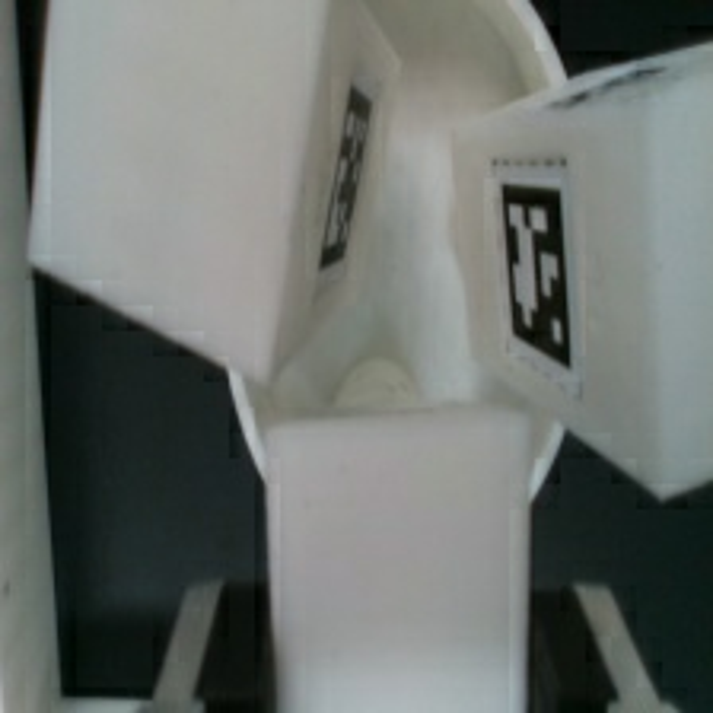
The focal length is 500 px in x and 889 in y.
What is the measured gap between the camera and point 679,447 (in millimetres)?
77

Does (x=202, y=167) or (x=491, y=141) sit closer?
(x=202, y=167)

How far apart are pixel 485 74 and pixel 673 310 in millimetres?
93

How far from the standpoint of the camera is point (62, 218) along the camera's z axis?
0.230ft

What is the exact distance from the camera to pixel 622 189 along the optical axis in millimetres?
77

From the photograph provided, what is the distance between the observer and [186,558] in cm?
17.8

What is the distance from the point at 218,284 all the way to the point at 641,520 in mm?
169

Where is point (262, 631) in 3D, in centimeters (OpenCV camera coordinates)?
(-1.5, 2.4, 7.7)

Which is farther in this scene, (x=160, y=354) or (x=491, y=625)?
(x=160, y=354)

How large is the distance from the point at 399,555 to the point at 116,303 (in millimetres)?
46

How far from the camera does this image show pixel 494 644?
7.6 cm

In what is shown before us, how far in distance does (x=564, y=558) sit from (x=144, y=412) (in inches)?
5.93

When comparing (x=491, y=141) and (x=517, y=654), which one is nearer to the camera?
(x=517, y=654)

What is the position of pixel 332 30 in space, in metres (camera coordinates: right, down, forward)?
(-0.004, -0.026, 0.072)

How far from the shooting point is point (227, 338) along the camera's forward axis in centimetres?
7.3

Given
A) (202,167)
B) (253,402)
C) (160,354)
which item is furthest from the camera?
(160,354)

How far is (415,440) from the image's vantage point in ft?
0.241

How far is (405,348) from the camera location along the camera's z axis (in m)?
0.162

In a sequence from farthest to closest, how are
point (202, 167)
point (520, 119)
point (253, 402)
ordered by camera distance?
point (253, 402) > point (520, 119) > point (202, 167)

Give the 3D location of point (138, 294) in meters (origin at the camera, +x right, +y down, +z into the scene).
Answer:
(-0.032, -0.005, 0.072)

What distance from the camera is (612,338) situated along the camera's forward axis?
0.275 feet

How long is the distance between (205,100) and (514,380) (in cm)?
7.8
